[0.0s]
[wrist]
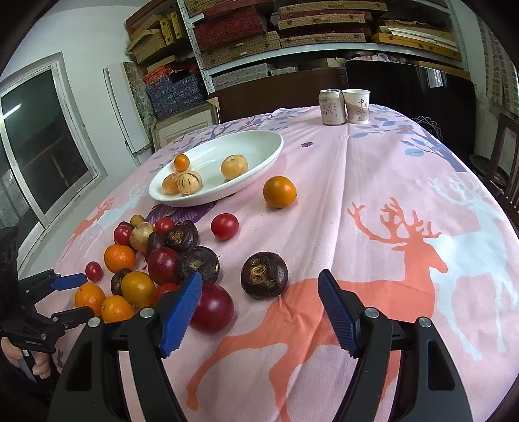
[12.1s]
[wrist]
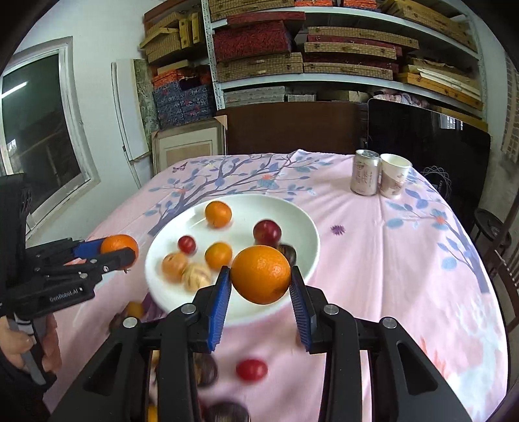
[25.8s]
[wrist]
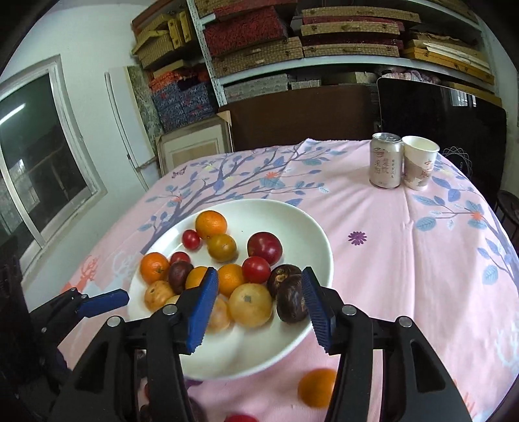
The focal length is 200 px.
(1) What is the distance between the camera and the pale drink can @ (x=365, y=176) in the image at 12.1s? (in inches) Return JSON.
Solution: {"result_in": 14.6}
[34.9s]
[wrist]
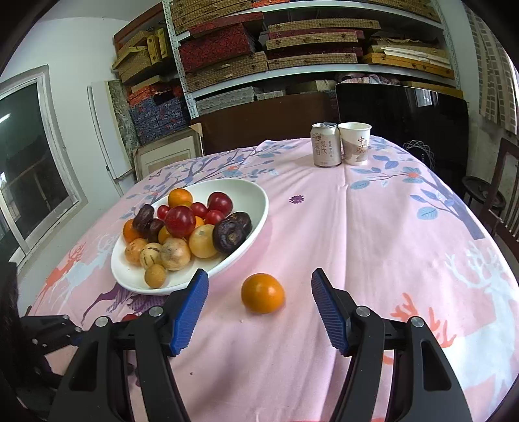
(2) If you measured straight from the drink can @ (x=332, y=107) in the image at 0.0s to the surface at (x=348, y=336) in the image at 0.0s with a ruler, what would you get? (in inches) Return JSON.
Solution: {"result_in": 19.0}
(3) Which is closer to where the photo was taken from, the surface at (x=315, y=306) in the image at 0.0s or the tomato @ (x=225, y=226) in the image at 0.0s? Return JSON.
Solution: {"result": "surface at (x=315, y=306) in the image at 0.0s"}
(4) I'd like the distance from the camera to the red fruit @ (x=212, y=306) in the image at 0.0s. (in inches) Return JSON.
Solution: {"result_in": 5.0}
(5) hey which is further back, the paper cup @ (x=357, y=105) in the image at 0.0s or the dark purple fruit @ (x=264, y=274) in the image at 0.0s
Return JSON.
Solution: {"result": "paper cup"}
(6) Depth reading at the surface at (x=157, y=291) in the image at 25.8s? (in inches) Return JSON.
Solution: {"result_in": 7.9}
